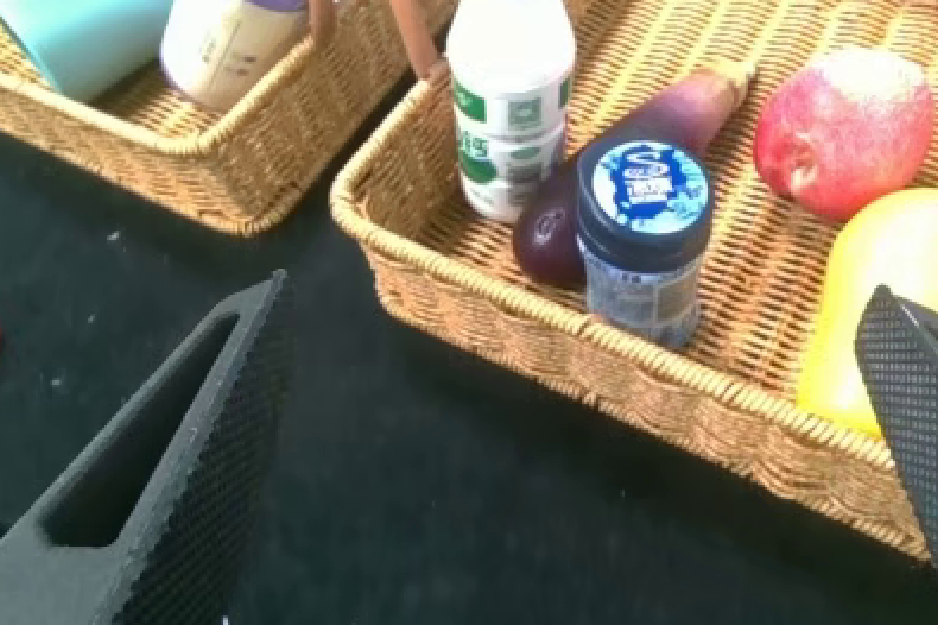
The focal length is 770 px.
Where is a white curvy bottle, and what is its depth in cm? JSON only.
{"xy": [511, 43], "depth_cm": 28.7}
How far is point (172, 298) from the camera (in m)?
0.405
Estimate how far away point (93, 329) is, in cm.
40.2
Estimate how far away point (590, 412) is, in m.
0.331
